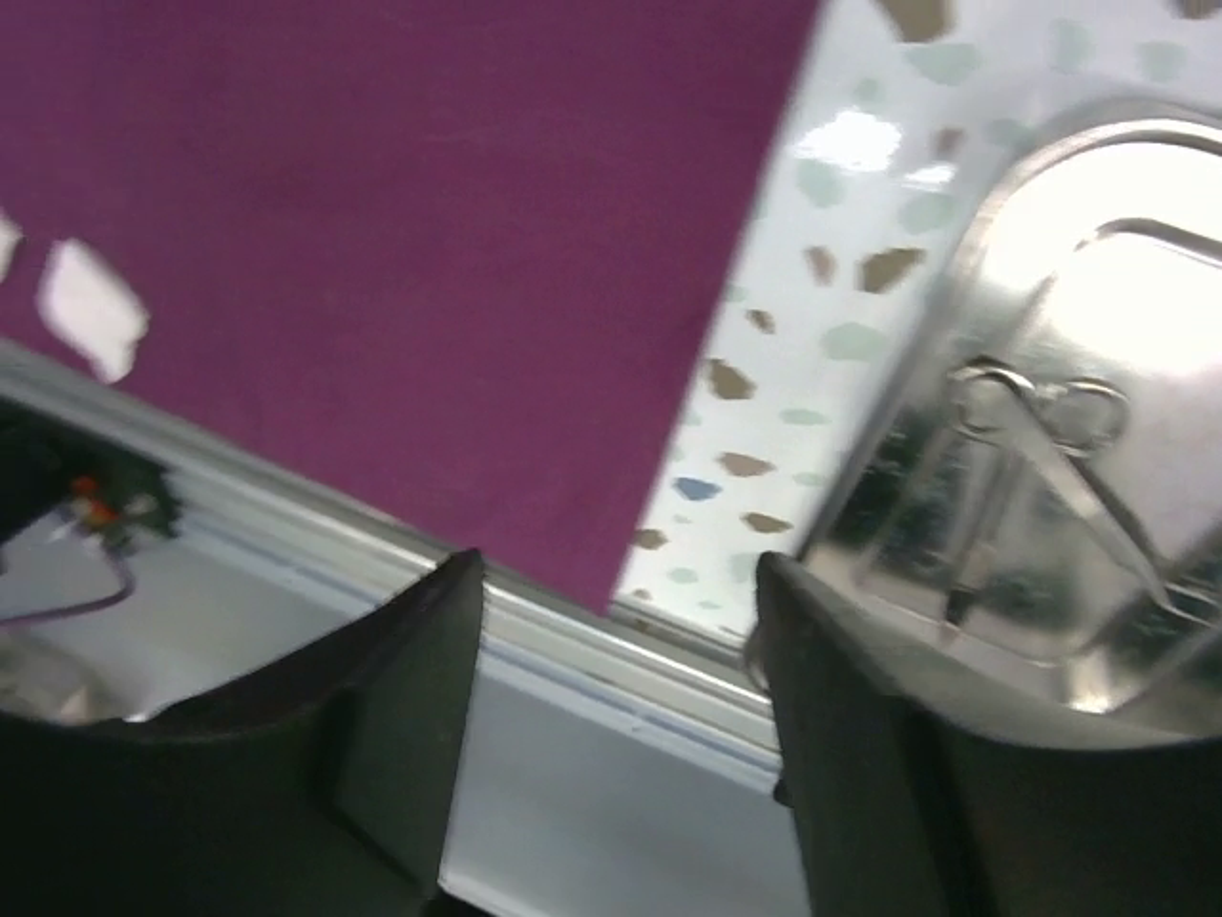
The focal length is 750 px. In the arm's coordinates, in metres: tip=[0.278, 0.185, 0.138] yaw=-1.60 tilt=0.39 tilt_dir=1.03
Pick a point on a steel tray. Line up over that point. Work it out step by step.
Steel tray: at (871, 501)
Going straight down, the gripper lands at: (758, 286)
Offset right in the image ~ 0.051 m
Offset up in the image ~ -0.080 m
Image right, in the arm's axes = (cos(yaw), sin(yaw)) = (cos(-1.60), sin(-1.60)) = (-0.029, -1.000)
Image up, in the arm's axes = (-sin(yaw), cos(yaw)) = (1.000, -0.029)
Move = offset right * image right + offset up * image up = 0.051 * (-0.029, -1.000) + (-0.080) * (1.000, -0.029) = (-0.081, -0.049) m
Goal = tip + move = (0.278, 0.185) + (-0.081, -0.049) = (0.197, 0.136) m
Distance to move = sqrt((-0.081)**2 + (-0.049)**2) = 0.095 m
Lined up before the move (within 0.02 m)? 0.095 >= 0.02, so no
